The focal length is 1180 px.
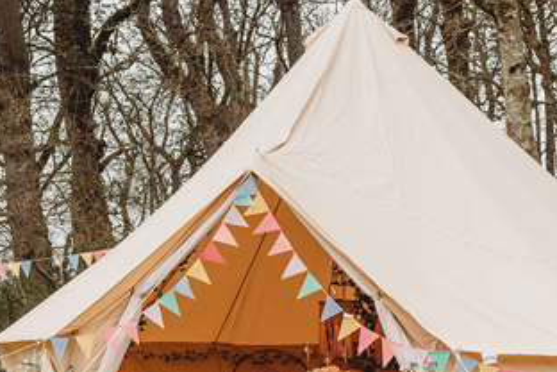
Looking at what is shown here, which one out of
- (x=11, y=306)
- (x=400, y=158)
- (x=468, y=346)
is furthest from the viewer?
(x=11, y=306)

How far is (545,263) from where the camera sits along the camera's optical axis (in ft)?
27.0

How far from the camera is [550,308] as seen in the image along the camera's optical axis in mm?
7821

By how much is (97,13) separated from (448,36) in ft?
15.7

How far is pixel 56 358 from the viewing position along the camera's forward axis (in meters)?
8.51

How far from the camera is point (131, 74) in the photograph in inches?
709

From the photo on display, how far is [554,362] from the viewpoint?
293 inches

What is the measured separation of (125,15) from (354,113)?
23.0 feet

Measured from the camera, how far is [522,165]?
9.50 metres

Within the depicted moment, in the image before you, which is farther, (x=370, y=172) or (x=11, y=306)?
(x=11, y=306)

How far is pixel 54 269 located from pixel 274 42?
5.61 metres

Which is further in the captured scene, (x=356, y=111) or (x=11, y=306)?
(x=11, y=306)

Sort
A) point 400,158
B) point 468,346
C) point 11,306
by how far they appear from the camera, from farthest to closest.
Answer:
point 11,306 → point 400,158 → point 468,346

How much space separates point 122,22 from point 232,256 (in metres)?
6.06

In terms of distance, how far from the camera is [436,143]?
8.91 m

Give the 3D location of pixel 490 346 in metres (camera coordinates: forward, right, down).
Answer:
(7.28, 1.28, 0.97)

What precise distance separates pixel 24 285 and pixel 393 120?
7940mm

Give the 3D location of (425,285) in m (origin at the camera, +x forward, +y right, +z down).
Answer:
(7.69, 0.94, 0.64)

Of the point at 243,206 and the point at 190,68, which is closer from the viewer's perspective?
the point at 243,206

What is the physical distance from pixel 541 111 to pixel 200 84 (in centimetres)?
803

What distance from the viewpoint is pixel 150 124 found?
16.4m

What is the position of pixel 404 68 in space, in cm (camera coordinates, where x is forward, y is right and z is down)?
(952, 100, -94)

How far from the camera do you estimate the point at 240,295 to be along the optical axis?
11.5m
